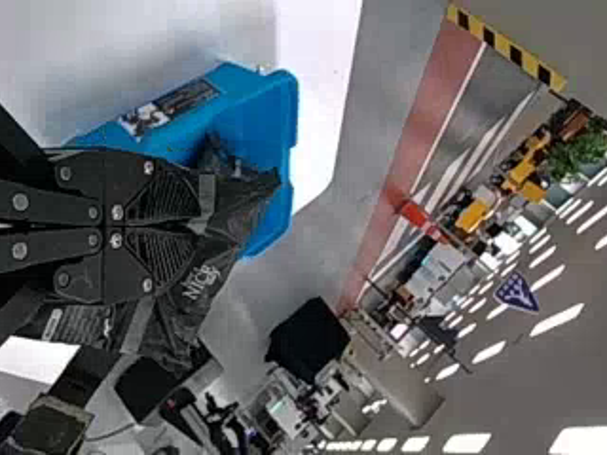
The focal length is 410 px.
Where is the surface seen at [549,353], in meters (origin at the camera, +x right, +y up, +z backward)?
(3.046, -1.568, -4.894)

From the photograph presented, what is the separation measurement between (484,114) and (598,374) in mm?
3124

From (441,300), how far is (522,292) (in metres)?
5.163

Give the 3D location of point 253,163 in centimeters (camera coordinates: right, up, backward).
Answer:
(-6.4, 8.3, -54.0)

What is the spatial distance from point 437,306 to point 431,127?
6.291 m

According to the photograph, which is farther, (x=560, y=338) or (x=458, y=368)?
(x=458, y=368)

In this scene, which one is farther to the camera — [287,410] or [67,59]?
[287,410]

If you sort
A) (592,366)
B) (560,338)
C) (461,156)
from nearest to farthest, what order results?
1. (592,366)
2. (560,338)
3. (461,156)

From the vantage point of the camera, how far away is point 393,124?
10.218ft

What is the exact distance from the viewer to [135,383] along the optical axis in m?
2.556

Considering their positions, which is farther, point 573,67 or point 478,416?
point 478,416

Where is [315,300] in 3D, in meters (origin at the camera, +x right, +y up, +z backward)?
(0.162, -0.910, -5.121)

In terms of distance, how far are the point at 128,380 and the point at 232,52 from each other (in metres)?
2.619

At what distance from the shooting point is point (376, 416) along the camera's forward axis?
8301mm

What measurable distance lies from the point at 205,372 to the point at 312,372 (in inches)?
91.49

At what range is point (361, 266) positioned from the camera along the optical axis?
5.951m

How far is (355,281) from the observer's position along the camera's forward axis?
6.417 m

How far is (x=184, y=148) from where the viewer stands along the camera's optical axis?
474 millimetres

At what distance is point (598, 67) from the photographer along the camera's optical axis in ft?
6.260

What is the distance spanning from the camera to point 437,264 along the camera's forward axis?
853.1cm

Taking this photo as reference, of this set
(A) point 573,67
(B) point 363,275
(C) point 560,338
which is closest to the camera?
(A) point 573,67

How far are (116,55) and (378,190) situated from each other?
3831 millimetres

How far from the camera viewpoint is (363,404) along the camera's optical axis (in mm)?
8429
